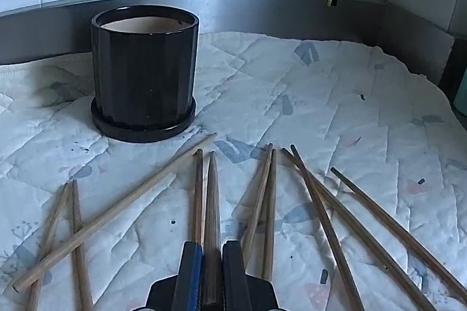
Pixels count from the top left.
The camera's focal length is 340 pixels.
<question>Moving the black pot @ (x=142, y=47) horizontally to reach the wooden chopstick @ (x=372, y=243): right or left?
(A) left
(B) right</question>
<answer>B</answer>
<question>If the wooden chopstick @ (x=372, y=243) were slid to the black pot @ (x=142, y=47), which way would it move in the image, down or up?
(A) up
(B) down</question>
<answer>A</answer>
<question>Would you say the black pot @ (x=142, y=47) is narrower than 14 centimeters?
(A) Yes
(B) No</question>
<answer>A</answer>
